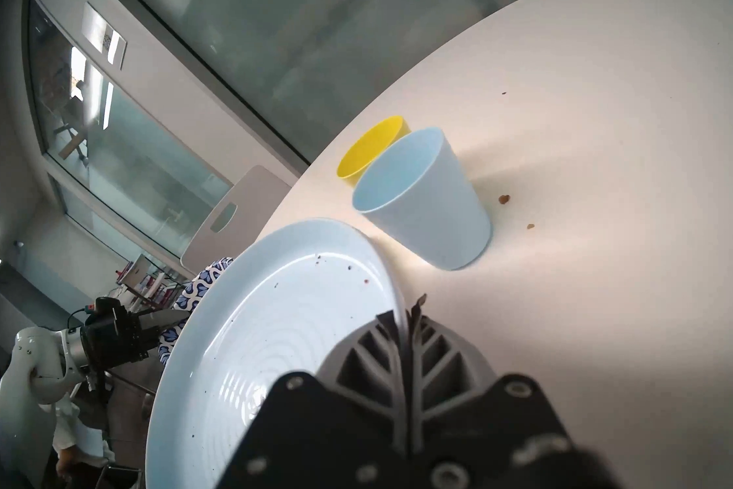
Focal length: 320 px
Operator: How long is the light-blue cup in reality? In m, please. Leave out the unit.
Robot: 0.103
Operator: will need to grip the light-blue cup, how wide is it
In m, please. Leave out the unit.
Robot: 0.064
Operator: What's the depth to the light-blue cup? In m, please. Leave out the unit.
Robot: 0.185
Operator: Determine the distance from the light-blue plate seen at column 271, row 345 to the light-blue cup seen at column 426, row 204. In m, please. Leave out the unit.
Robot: 0.138
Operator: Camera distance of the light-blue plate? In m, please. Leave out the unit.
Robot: 0.205
